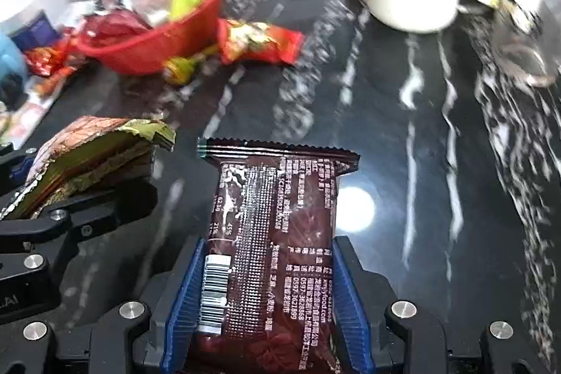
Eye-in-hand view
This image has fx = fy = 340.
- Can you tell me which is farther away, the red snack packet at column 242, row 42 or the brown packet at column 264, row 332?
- Looks like the red snack packet.
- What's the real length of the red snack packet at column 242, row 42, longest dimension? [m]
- I'd put the red snack packet at column 242, row 42 at 0.079 metres.
